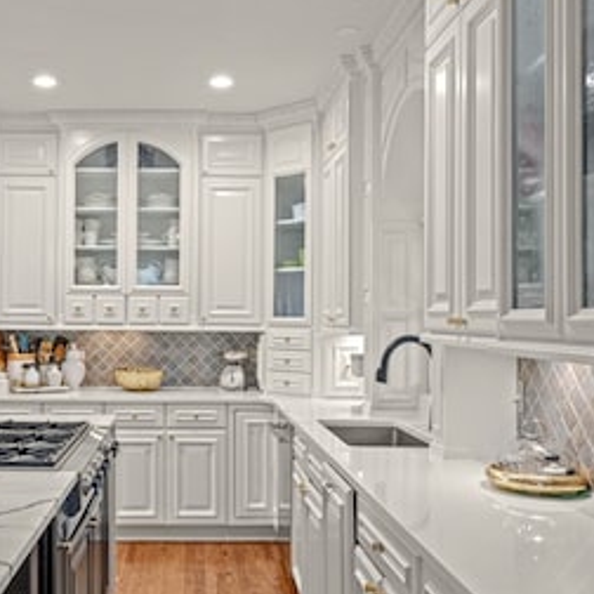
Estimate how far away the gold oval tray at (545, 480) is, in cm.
213.1
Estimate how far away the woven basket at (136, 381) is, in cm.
529.3
